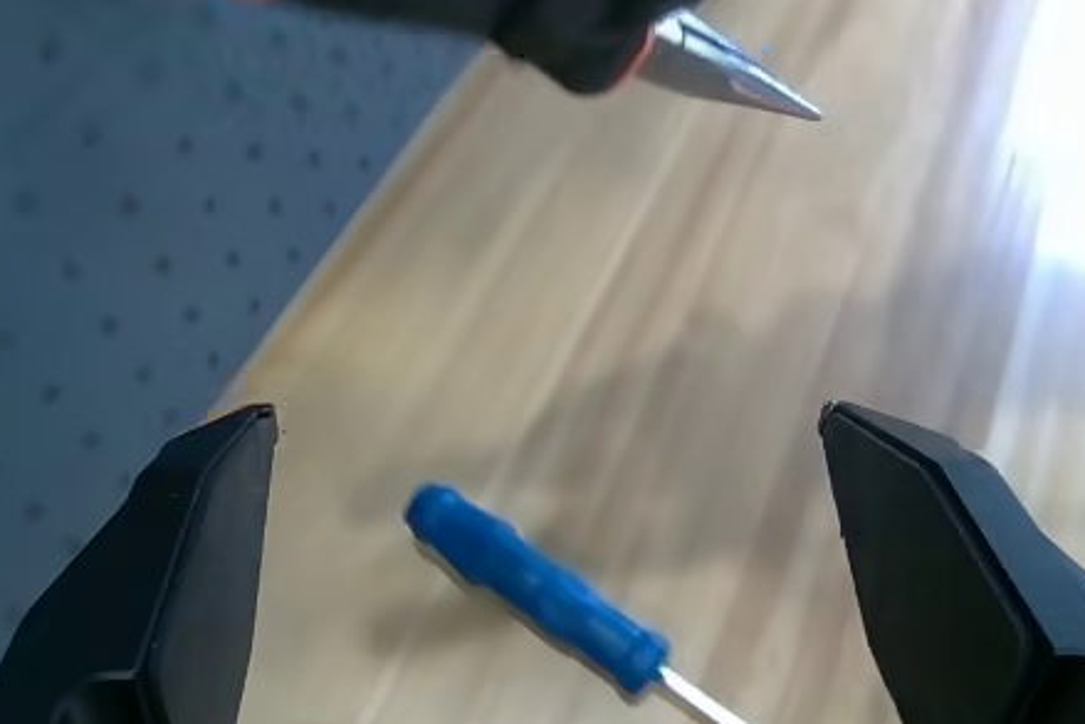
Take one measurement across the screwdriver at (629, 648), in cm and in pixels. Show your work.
Actual size ~ 1.7 cm
Edges: (610, 676), (644, 627)
Size in the image = sqrt((644 - 610)**2 + (676 - 627)**2) = 60 px
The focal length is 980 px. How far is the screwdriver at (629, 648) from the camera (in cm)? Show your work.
Depth = focal length * actual size / size in the image = 980 * 1.7 / 60 = 27.8 cm
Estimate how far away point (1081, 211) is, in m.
0.371
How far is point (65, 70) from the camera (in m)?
0.223
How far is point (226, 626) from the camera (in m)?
0.103
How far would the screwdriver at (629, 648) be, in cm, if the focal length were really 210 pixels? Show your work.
Depth = focal length * actual size / size in the image = 210 * 1.7 / 60 = 6.0 cm
